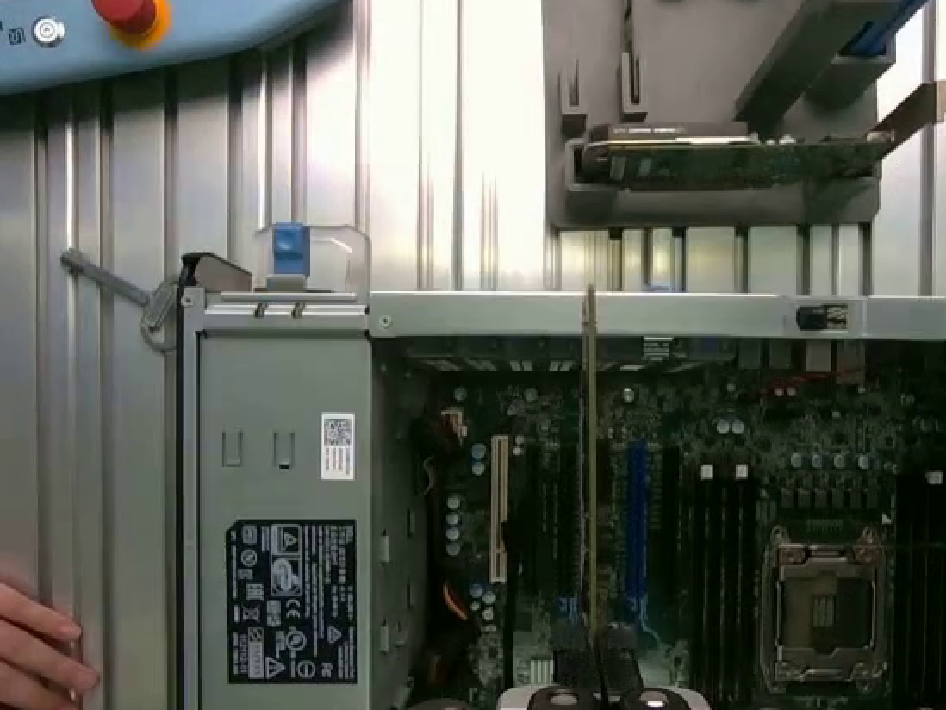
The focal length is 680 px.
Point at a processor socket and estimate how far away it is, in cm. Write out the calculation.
Pixel: (824, 635)
Endpoints: (823, 543), (823, 681)
Size in pixels = 681 - 543 = 138 px
Actual size ~ 8.4 cm
Distance = focal length * actual size / size in pixels = 680 * 8.4 / 138 = 41.4 cm
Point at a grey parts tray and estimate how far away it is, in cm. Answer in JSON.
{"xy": [745, 68], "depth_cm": 41.7}
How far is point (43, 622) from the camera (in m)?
0.414
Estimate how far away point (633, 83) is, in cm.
40.4
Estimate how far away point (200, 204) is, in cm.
41.8
